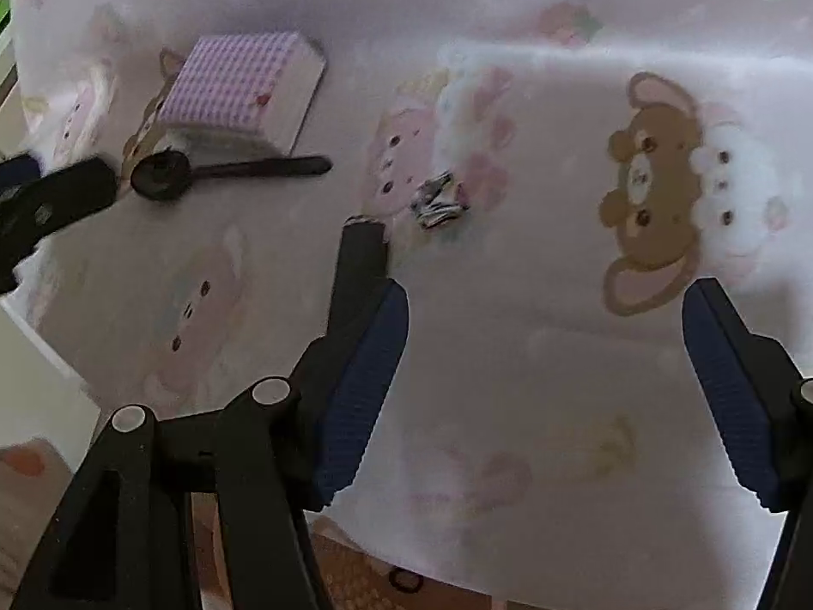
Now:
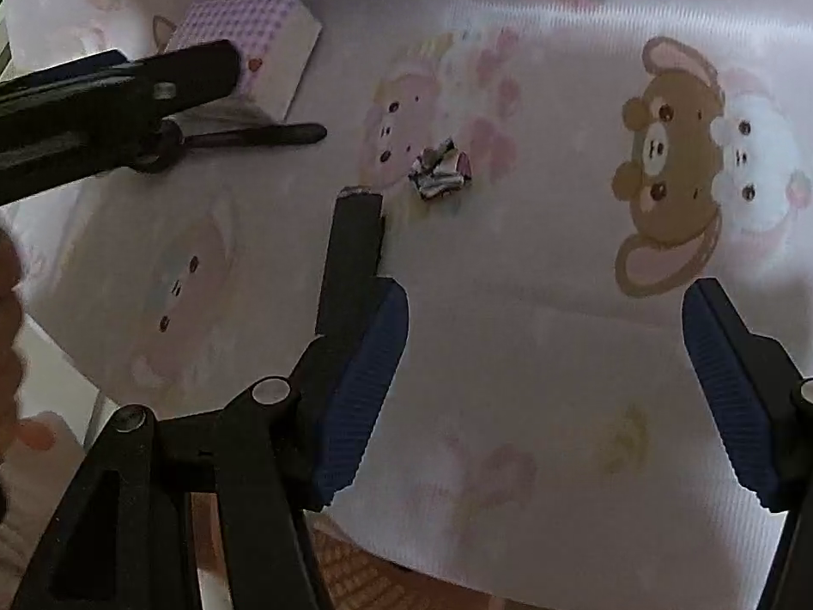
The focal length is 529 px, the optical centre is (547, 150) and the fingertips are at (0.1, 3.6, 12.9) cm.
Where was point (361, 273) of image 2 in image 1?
[365, 293]
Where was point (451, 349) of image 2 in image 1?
[450, 364]
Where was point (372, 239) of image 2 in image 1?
[376, 264]
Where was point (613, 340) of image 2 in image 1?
[602, 355]
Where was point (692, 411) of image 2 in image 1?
[681, 417]
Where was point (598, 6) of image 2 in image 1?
[586, 44]
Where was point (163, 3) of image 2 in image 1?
[171, 37]
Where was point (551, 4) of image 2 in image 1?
[542, 43]
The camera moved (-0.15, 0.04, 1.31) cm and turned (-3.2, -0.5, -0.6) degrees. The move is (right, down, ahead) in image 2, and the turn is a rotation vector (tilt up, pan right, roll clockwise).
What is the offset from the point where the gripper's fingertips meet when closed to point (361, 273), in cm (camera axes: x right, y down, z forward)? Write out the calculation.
Match in image 1: (365, 293)
Lens distortion: too large to triangulate
Estimated depth ≈ 15.5 cm
Right of the camera ≈ -5.8 cm
Down from the camera ≈ 3.9 cm
Offset = (right, down, depth) - fingertips = (-5.8, 3.9, 15.5) - (0.1, 3.6, 12.9) = (-5.9, 0.3, 2.6) cm
Between the fingers? no
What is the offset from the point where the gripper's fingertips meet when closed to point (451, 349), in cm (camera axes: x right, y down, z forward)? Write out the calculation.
Match in image 1: (450, 364)
Lens distortion: too large to triangulate
Estimated depth ≈ 14.8 cm
Right of the camera ≈ -2.9 cm
Down from the camera ≈ 5.9 cm
Offset = (right, down, depth) - fingertips = (-2.9, 5.9, 14.8) - (0.1, 3.6, 12.9) = (-3.0, 2.3, 1.9) cm
Between the fingers? no
